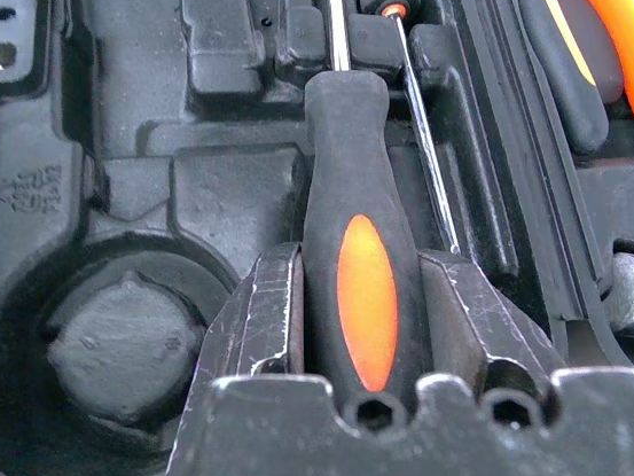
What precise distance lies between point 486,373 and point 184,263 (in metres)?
0.07

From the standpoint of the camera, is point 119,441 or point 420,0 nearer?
point 119,441

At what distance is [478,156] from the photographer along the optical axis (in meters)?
0.13

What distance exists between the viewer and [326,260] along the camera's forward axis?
0.09 metres

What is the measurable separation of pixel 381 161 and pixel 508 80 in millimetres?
62

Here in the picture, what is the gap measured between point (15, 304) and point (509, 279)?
0.381 feet

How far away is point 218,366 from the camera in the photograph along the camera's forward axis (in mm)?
60

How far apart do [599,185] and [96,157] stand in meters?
0.14

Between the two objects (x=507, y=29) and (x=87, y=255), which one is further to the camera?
(x=507, y=29)

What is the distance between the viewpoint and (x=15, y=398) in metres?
0.09

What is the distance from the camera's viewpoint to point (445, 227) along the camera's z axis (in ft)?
0.40

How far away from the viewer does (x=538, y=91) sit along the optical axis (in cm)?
13.1

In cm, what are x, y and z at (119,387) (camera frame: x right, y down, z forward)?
(-4.2, 3.2, 9.7)

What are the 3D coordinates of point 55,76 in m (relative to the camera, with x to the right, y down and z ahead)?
(-0.067, -0.041, 0.118)

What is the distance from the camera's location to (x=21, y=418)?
9.1 centimetres

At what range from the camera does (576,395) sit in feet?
0.16

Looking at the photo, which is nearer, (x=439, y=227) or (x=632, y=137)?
(x=439, y=227)
